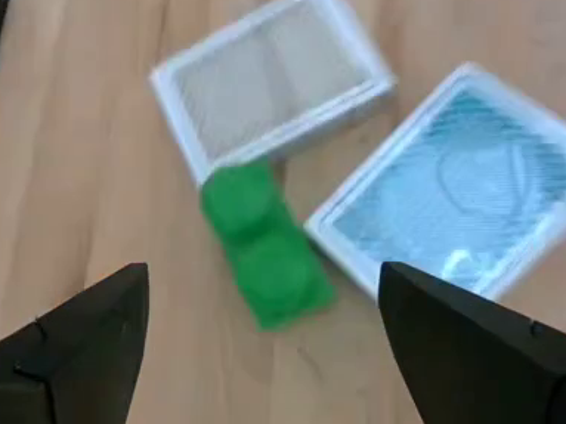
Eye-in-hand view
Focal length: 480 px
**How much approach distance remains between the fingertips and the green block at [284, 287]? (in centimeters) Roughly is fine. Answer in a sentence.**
The remaining forward travel before the fingers are even with the green block at [284, 287] is 5 cm.

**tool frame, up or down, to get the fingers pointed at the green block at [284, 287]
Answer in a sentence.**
To aim directly at the green block at [284, 287], the end effector must shift, in its own frame, down.

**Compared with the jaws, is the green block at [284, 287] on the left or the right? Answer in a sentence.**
Relative to my fingers, the green block at [284, 287] is on my right.

